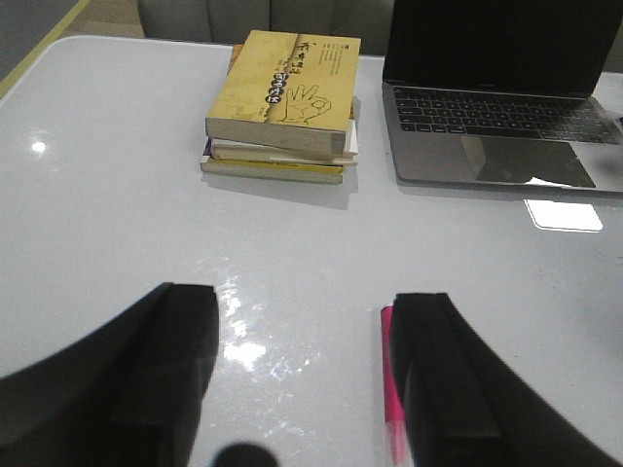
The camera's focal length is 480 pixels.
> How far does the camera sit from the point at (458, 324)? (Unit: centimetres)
approx. 10.0 cm
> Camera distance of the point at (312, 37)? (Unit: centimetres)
approx. 62.3 cm
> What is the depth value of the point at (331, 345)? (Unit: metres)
approx. 0.379 m
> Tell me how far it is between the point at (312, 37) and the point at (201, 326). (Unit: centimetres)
approx. 58.2 cm
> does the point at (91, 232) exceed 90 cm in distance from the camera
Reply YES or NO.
NO
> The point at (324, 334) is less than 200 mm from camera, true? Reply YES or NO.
NO
